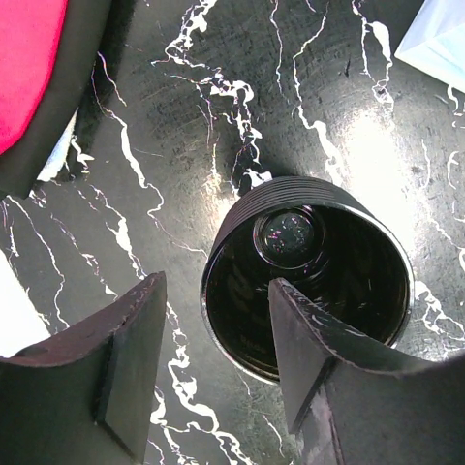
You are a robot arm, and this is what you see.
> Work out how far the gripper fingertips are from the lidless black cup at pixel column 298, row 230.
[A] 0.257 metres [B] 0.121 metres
B
